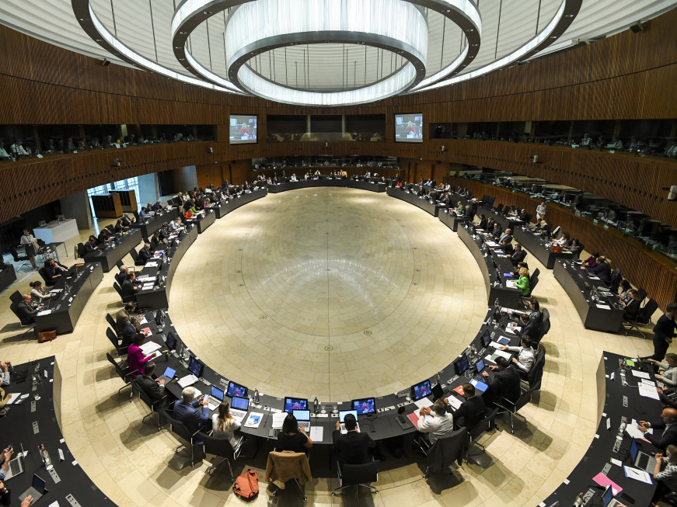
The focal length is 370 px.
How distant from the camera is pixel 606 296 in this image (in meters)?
8.63

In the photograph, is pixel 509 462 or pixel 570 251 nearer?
pixel 509 462

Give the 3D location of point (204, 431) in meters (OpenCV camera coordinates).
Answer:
(-1.92, 2.55, 5.18)

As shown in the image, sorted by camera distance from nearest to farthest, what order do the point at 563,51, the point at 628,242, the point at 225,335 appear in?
1. the point at 225,335
2. the point at 628,242
3. the point at 563,51

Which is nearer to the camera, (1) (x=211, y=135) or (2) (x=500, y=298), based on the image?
(2) (x=500, y=298)

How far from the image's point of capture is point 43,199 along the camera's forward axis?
1110 centimetres

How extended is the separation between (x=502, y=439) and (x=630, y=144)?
32.0ft

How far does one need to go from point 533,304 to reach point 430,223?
1012 cm

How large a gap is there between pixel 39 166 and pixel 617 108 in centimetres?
1711

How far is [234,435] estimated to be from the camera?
16.5ft

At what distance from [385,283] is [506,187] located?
34.7 ft

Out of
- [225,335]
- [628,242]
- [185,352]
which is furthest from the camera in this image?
[628,242]

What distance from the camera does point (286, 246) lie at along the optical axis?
562 inches

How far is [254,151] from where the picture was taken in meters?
24.9

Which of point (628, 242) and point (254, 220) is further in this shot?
point (254, 220)

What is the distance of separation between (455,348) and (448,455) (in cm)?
356

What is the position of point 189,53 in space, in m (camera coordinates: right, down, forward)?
(-3.16, -4.22, 7.61)

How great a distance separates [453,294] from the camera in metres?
10.5

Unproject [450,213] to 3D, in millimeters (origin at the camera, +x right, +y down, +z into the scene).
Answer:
(4999, -1816, 16598)

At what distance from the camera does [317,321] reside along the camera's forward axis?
9323 millimetres

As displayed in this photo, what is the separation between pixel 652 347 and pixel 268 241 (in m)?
12.0

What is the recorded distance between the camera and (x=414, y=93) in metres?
22.7

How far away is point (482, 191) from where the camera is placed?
20.2 m
